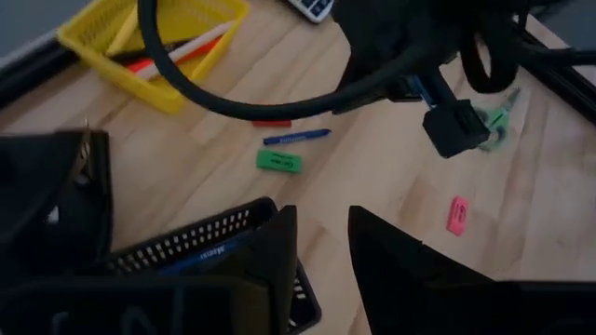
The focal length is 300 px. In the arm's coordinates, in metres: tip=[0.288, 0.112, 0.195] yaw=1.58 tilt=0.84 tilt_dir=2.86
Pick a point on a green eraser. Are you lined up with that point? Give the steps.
Green eraser: pixel (272, 161)
Going straight down, the gripper lands at: (244, 278)
Error right in the image ≈ 0.020 m
Error up in the image ≈ 0.124 m
Image right, in the arm's axes = (cos(yaw), sin(yaw)) = (cos(1.58), sin(1.58)) = (-0.009, 1.000)
Image up, in the arm's axes = (-sin(yaw), cos(yaw)) = (-1.000, -0.009)
Move = error right · image right + error up · image up = 0.020 · (-0.009, 1.000) + 0.124 · (-1.000, -0.009) = (-0.124, 0.019) m
Target = tip + move = (0.288, 0.112) + (-0.124, 0.019) = (0.164, 0.131) m
Length of the move = √((-0.124)² + 0.019²) = 0.125 m
Lined up (within 0.02 m)? 0.125 ≥ 0.02, so no
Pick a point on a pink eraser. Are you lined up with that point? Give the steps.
Pink eraser: pixel (458, 214)
Going straight down, the gripper lands at: (244, 278)
Error right in the image ≈ 0.276 m
Error up in the image ≈ 0.088 m
Image right, in the arm's axes = (cos(yaw), sin(yaw)) = (cos(1.58), sin(1.58)) = (-0.009, 1.000)
Image up, in the arm's axes = (-sin(yaw), cos(yaw)) = (-1.000, -0.009)
Move = error right · image right + error up · image up = 0.276 · (-0.009, 1.000) + 0.088 · (-1.000, -0.009) = (-0.090, 0.275) m
Target = tip + move = (0.288, 0.112) + (-0.090, 0.275) = (0.198, 0.387) m
Length of the move = √((-0.090)² + 0.275²) = 0.289 m
Lined up (within 0.02 m)? 0.289 ≥ 0.02, so no
